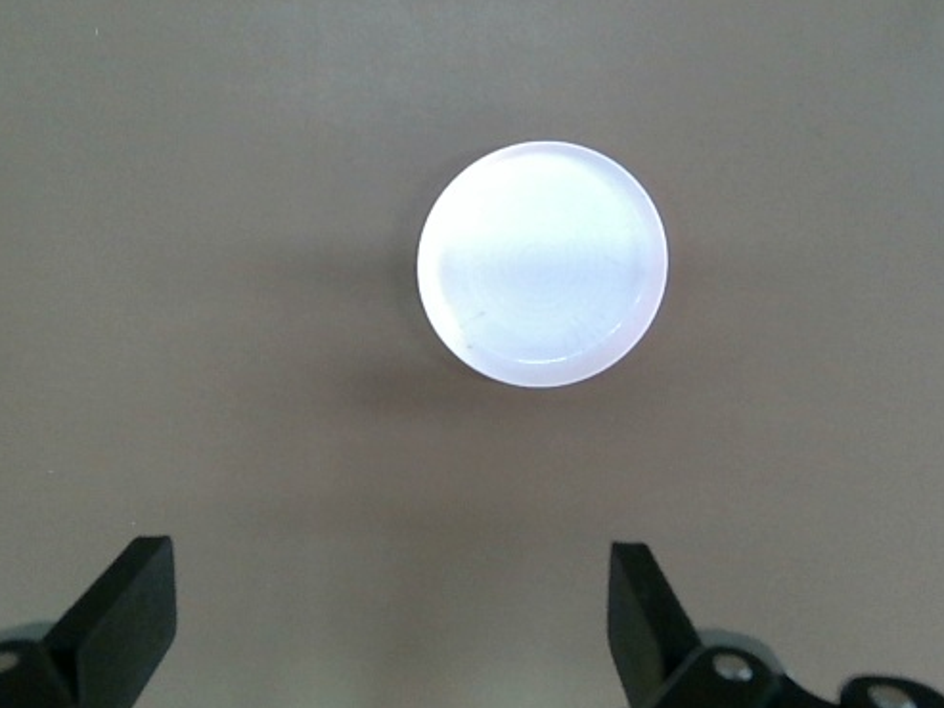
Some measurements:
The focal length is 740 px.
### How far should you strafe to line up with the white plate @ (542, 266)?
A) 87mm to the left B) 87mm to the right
B

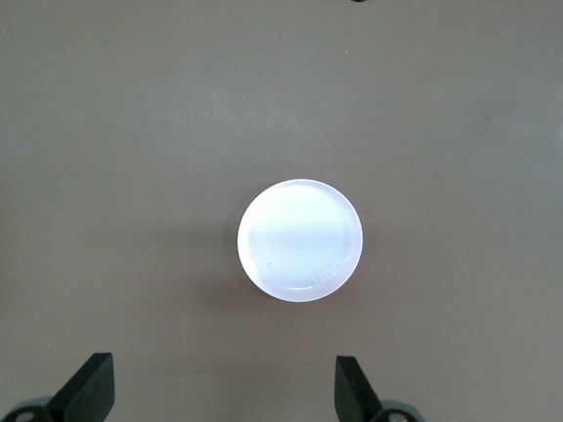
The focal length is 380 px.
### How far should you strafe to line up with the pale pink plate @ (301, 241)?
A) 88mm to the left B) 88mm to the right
B

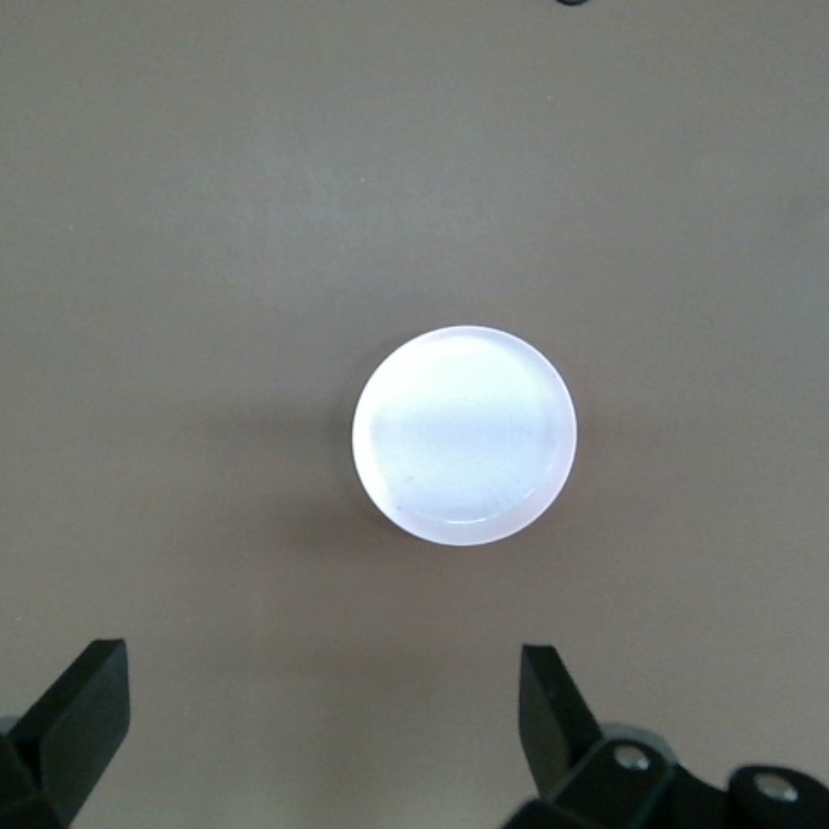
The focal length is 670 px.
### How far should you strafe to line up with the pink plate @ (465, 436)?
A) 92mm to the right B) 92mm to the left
A

